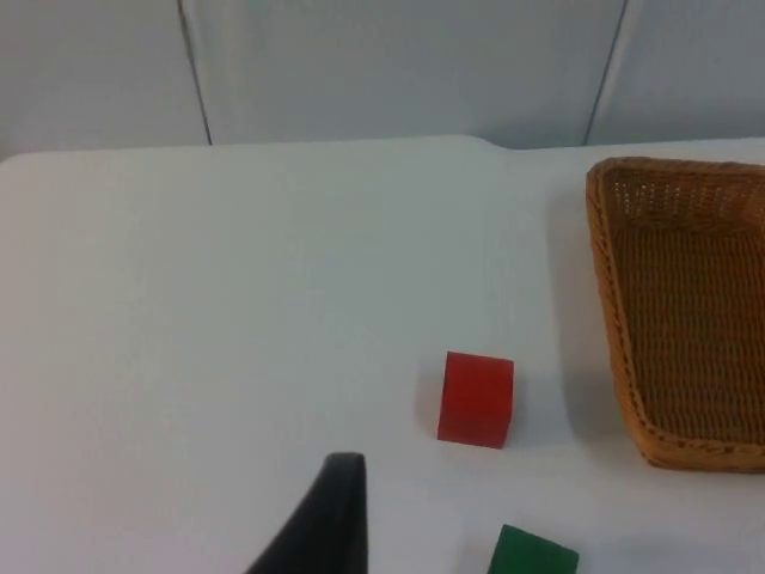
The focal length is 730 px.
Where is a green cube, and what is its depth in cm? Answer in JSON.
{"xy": [532, 556], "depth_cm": 44.8}
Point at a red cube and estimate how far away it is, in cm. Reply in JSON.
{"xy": [477, 400], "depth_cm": 51.3}
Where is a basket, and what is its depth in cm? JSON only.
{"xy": [609, 275], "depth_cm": 56.5}
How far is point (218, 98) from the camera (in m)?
0.703
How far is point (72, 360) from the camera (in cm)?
58.4
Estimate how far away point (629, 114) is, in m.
0.771
